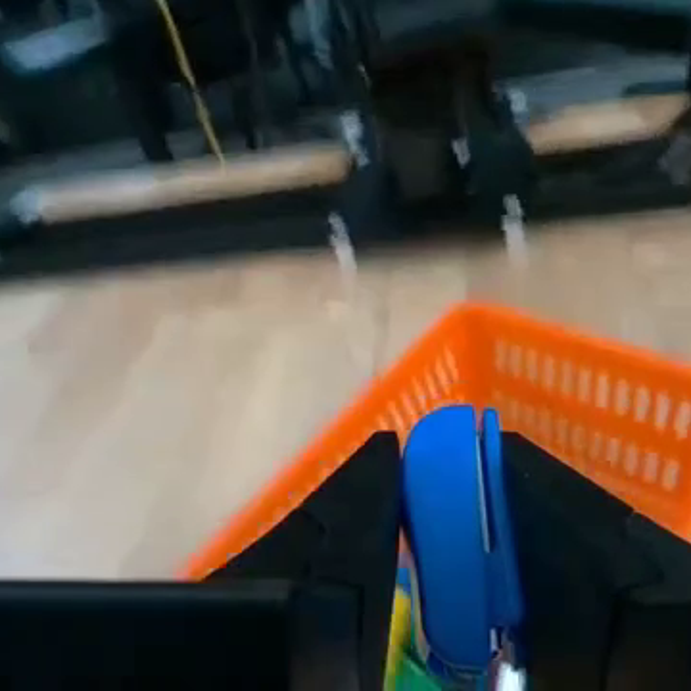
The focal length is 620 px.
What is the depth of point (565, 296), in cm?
34.2
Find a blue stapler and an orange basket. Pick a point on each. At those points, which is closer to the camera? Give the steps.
Blue stapler: at (450, 528), depth: about 8.5 cm
Orange basket: at (640, 415), depth: about 21.8 cm
Comparison: 8.5 < 21.8
Closer: blue stapler
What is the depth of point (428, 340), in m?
0.238
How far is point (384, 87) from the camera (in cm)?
34.8
